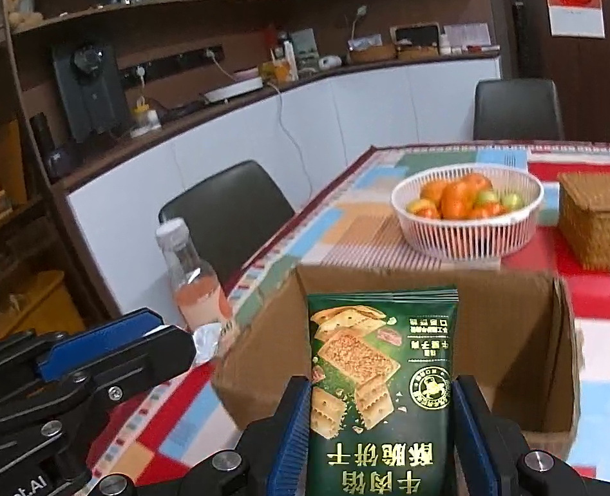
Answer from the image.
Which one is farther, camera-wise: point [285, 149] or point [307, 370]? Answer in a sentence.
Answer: Comparing how far point [285, 149] and point [307, 370] are from the camera, the farther is point [285, 149].
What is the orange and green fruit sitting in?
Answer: The fruit is in a plastic basket on the table.
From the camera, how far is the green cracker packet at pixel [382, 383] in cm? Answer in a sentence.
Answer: Looking through the camera, the green cracker packet at pixel [382, 383] is about 10.7 cm away.
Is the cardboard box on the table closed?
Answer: No, the cardboard box is open at the top.
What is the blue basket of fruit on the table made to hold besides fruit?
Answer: The fruit basket is white, not blue.
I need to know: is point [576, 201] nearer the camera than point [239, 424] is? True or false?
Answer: false
